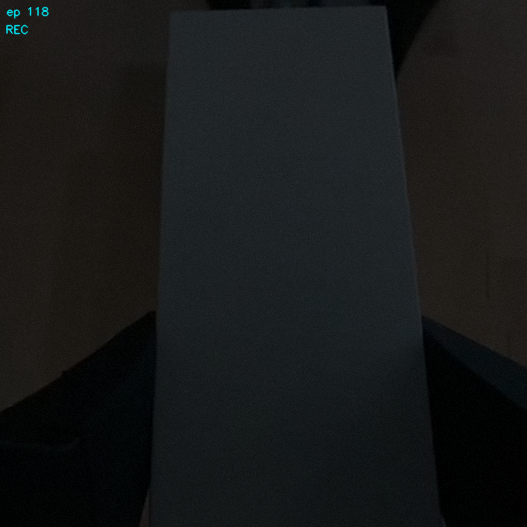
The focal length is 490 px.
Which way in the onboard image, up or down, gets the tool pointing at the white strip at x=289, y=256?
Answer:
up
